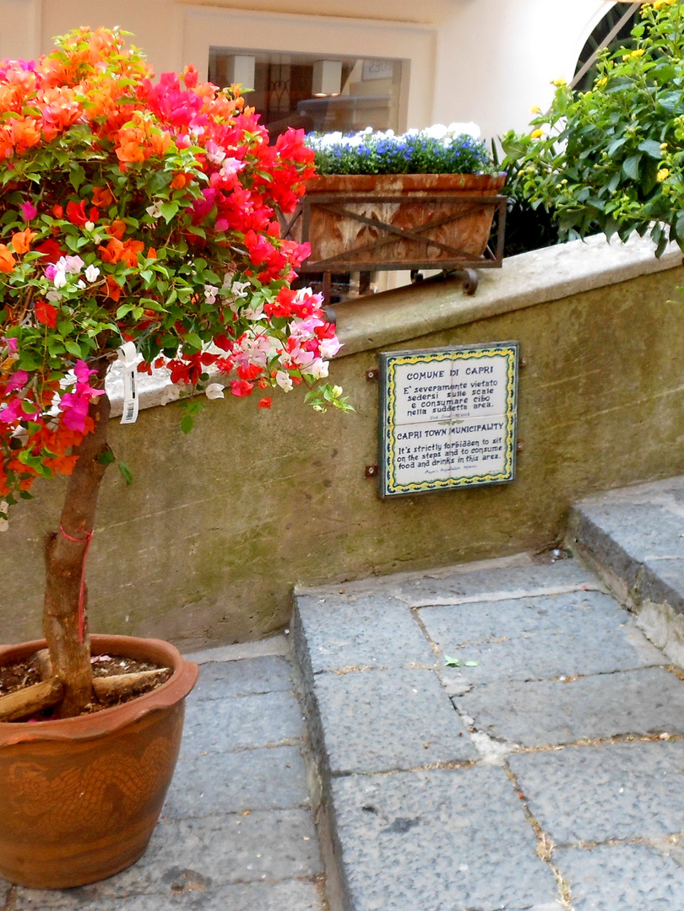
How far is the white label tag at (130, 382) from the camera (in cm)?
256.9
